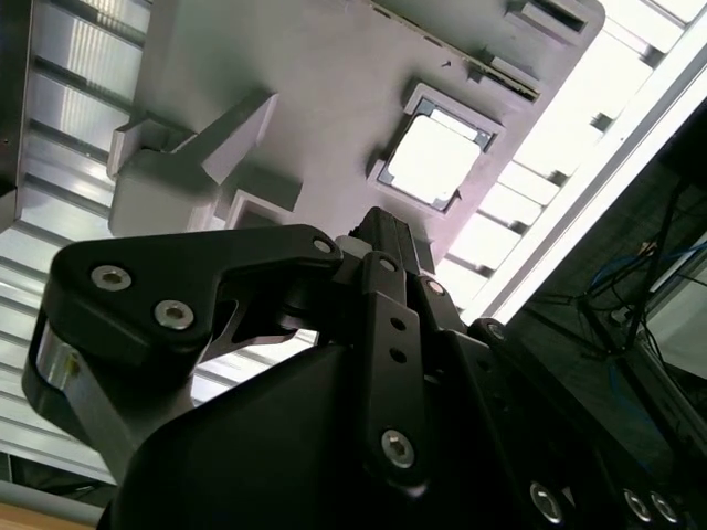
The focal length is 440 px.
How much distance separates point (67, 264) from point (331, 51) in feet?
0.671

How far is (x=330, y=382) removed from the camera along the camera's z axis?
0.265 feet

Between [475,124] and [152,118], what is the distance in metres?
0.188

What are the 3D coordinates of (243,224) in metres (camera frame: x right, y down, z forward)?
(-0.069, -0.024, 0.280)

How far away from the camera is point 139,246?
3.38 inches

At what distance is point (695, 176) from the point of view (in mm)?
1102

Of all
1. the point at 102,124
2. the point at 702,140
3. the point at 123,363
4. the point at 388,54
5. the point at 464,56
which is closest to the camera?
the point at 123,363

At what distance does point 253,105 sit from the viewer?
0.221 m

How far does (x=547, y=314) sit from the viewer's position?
51.83 inches

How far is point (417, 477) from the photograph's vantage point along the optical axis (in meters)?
0.062

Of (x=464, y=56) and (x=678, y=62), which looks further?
(x=678, y=62)

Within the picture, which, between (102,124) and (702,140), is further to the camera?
(702,140)

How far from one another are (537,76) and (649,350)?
1.061 m

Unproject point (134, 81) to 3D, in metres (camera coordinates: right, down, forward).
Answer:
(-0.128, -0.106, 0.255)

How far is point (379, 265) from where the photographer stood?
0.120 meters

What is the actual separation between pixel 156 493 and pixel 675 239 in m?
1.437

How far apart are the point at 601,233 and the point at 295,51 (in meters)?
1.204

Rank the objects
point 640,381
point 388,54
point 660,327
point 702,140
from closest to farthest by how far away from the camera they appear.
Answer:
point 388,54 → point 640,381 → point 702,140 → point 660,327

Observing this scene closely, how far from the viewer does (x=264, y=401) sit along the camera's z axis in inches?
2.78

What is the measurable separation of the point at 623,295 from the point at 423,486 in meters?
1.390

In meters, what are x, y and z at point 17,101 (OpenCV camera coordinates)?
(-0.191, -0.091, 0.246)

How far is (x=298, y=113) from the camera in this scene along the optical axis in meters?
0.256

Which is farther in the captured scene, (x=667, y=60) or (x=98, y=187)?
(x=98, y=187)
